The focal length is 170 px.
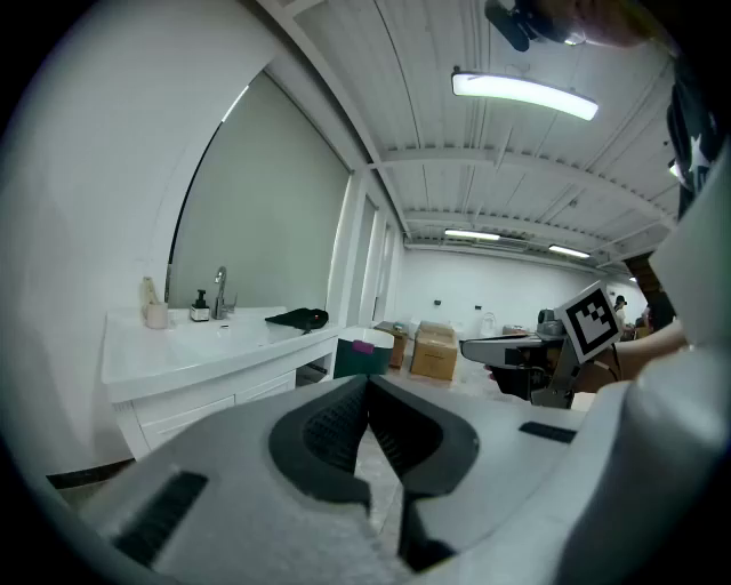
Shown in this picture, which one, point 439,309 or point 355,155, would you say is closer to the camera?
point 355,155

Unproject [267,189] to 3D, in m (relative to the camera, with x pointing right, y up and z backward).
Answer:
(-0.693, 0.732, -1.037)

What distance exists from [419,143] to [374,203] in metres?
1.31

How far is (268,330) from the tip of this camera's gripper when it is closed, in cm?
101.7

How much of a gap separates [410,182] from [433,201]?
72.3 centimetres

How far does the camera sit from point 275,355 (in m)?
0.54

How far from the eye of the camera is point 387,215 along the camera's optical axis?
3197 millimetres

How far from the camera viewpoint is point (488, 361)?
163 mm

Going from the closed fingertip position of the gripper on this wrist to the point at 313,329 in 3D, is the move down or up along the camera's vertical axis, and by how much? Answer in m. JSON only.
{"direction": "down", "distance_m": 0.164}

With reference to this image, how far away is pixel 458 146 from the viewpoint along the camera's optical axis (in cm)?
160.7

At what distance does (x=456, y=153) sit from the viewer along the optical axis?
1.63 meters

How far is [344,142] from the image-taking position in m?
1.55

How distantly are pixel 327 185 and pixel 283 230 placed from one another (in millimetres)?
815

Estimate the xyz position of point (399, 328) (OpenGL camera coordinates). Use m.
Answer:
(0.529, -0.575, -2.589)

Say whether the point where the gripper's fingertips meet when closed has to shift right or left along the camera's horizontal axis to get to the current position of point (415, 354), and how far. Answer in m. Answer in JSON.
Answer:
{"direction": "right", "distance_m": 0.705}

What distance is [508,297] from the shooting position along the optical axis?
13.137 feet

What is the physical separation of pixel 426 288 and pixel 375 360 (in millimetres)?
3954

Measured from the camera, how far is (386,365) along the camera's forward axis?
1.36 m

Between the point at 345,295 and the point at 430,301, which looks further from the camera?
the point at 430,301

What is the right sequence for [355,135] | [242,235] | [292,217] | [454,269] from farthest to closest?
1. [454,269]
2. [355,135]
3. [292,217]
4. [242,235]

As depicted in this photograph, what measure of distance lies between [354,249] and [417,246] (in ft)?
10.13

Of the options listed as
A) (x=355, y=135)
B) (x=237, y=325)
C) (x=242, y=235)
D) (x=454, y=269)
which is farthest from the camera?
(x=454, y=269)

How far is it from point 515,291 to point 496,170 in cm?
384.4

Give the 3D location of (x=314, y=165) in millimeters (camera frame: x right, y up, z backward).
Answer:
(-486, 1229, -1429)

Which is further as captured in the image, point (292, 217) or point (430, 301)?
point (430, 301)

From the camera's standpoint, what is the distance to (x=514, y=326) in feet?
12.75

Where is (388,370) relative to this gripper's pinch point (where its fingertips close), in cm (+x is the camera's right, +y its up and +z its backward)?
(34.1, -109.9, -224.2)
